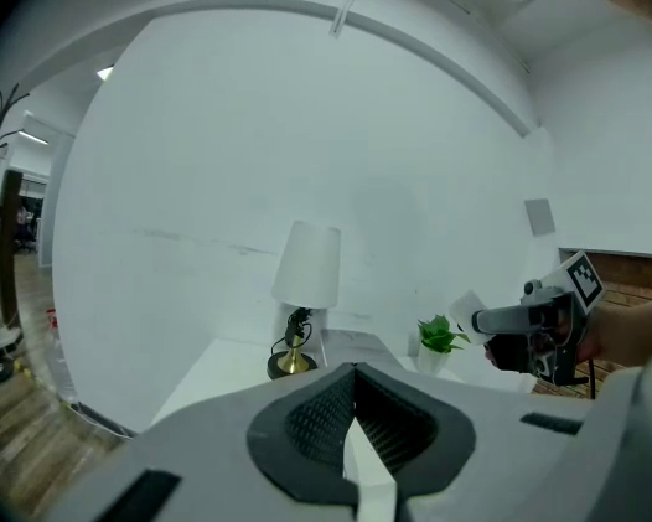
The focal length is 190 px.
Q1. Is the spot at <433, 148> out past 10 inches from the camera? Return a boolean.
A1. True

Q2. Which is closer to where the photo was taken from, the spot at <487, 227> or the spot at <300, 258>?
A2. The spot at <300, 258>.

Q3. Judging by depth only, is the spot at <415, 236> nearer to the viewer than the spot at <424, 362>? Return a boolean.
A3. False

